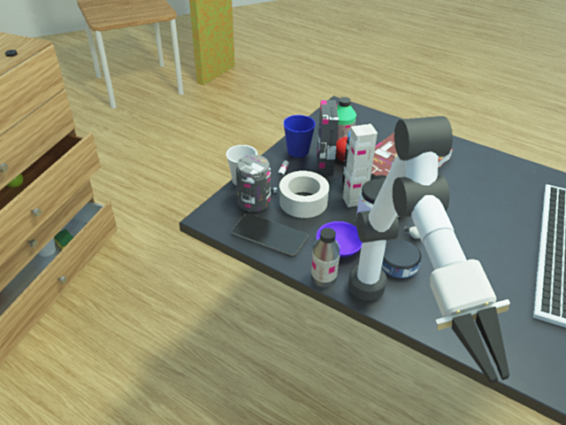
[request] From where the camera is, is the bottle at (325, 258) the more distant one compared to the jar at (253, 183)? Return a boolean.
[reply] False
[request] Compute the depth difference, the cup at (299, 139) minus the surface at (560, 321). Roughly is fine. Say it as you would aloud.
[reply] Fourteen inches.
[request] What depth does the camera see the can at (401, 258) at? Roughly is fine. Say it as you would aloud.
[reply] Forty-three inches.
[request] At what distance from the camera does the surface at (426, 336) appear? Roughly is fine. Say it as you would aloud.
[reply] Forty inches.
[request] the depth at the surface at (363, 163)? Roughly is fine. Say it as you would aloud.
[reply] Forty-seven inches.
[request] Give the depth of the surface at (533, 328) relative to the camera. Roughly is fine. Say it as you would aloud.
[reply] Forty inches.
